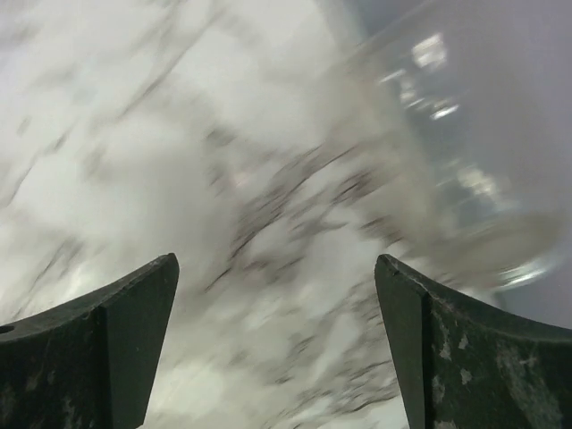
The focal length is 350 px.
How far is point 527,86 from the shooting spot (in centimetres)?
20.7

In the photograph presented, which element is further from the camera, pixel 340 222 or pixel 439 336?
pixel 340 222

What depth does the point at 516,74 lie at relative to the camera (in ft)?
0.674

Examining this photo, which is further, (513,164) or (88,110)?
(513,164)

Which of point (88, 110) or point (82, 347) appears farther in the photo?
point (88, 110)

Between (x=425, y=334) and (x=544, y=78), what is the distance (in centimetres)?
20.0

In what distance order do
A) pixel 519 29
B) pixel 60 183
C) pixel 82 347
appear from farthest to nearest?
pixel 519 29 → pixel 60 183 → pixel 82 347

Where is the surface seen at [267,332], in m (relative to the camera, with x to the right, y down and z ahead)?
(-0.012, 0.063, 0.191)

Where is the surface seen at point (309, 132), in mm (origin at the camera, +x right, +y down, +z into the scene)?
(11, -45, 187)

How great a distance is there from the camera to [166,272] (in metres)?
0.137

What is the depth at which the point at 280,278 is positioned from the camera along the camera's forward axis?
0.624ft

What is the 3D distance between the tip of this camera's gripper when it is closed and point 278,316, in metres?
0.055

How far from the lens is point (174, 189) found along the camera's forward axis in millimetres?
173

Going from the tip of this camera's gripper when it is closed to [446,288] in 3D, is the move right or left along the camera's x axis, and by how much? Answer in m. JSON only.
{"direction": "right", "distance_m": 0.052}

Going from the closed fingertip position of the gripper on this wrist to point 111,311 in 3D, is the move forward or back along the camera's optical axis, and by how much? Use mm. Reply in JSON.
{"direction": "back", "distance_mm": 54}

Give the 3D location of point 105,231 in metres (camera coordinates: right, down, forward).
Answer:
(-0.088, 0.007, 0.167)

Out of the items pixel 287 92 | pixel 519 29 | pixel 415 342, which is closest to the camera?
pixel 415 342

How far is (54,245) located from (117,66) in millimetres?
89

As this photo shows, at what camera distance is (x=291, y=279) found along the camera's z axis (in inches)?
7.55

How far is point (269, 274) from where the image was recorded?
0.619 ft

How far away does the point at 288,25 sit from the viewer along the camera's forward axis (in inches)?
7.08

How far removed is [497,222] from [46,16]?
260 millimetres

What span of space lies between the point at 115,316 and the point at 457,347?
8.8cm

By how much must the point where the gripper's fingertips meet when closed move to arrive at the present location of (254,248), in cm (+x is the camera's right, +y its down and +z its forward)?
(-1.2, -0.3, 3.6)

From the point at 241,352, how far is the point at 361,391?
3.08 inches

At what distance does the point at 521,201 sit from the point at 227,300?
0.597ft

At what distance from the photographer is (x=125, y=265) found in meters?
0.171
